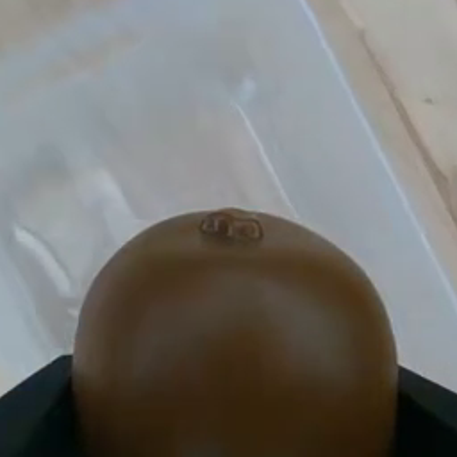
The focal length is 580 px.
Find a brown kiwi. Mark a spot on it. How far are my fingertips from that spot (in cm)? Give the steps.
Where the fingertips would meet: at (236, 391), depth: about 11.0 cm
Brown kiwi: at (236, 365), depth: about 7.8 cm
Ahead = object depth - fingertip depth = 7.8 - 11.0 = -3.2 cm
Right of the fingertips: about -0.3 cm
Down from the fingertips: about -0.9 cm
Distance = sqrt(ahead^2 + right^2 + down^2) = sqrt((-3.2)^2 + (-0.3)^2 + (-0.9)^2) = 3.3 cm
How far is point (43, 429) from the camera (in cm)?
7.8
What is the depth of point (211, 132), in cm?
24.5
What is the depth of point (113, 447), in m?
0.084
